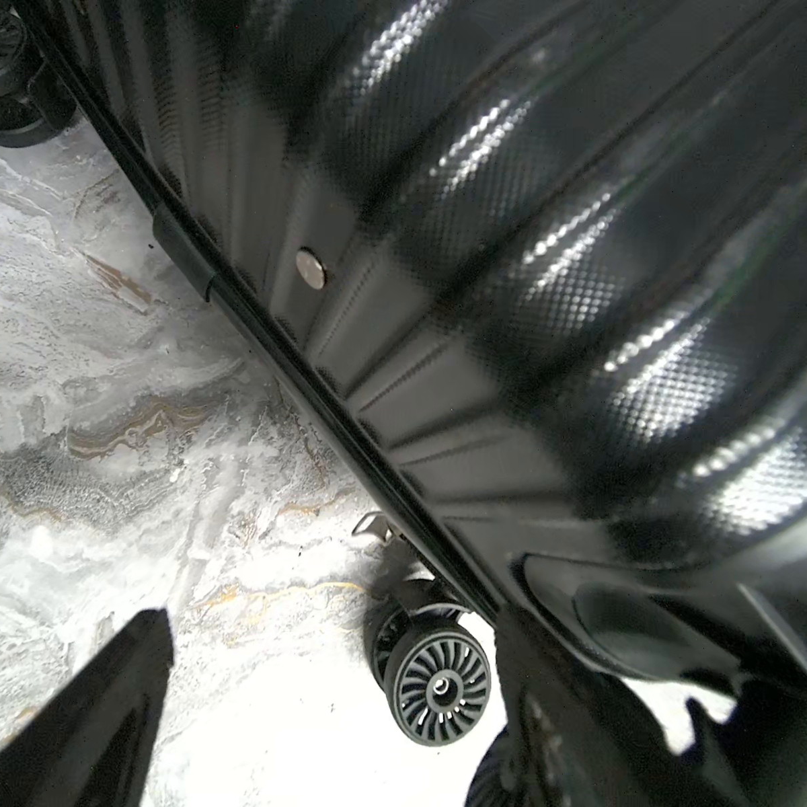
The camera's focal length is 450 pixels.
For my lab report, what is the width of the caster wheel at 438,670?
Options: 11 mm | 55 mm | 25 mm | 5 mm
55 mm
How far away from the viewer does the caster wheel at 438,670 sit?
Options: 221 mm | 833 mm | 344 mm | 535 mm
221 mm
